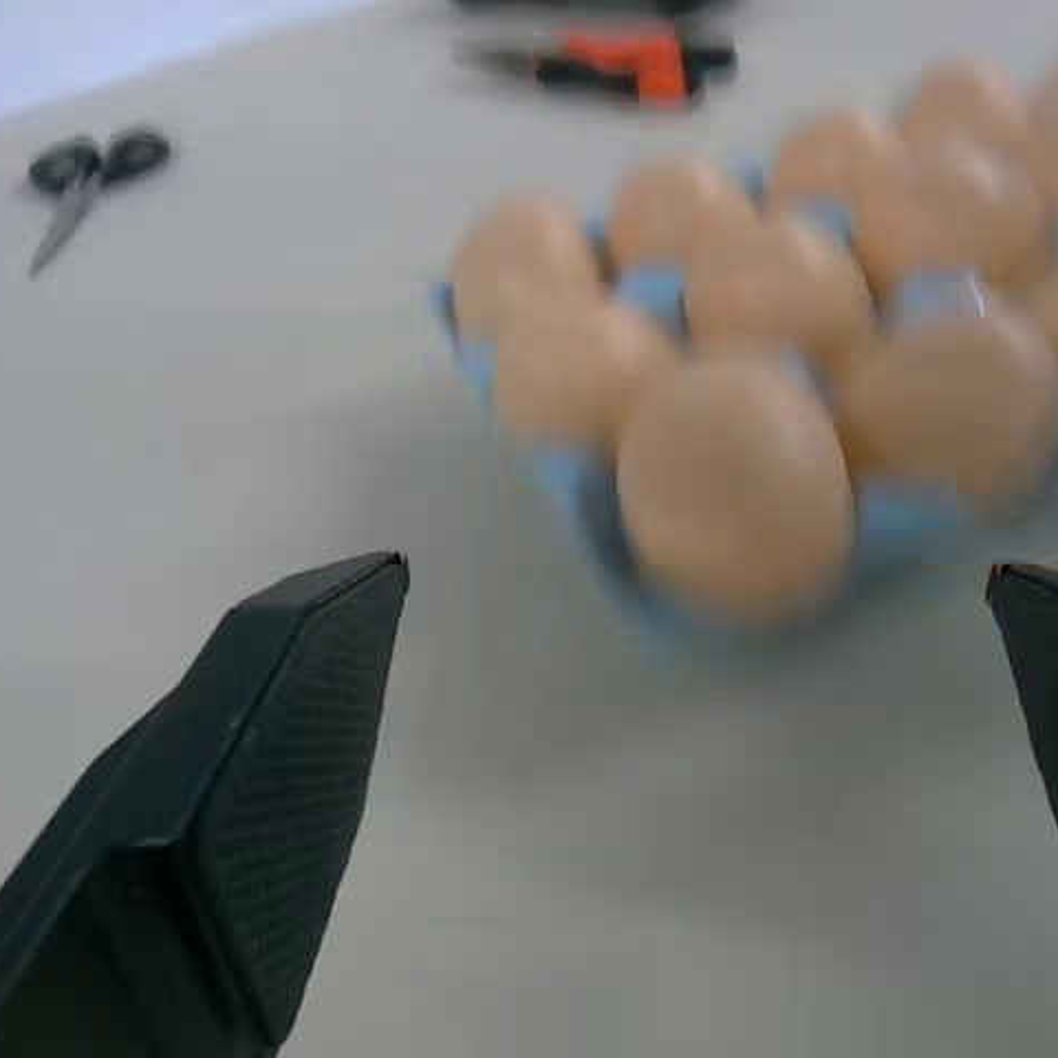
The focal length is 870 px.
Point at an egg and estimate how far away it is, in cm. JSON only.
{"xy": [735, 479], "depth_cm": 13.8}
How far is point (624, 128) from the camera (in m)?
0.379
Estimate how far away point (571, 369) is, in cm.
16.3
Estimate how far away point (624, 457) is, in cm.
15.1
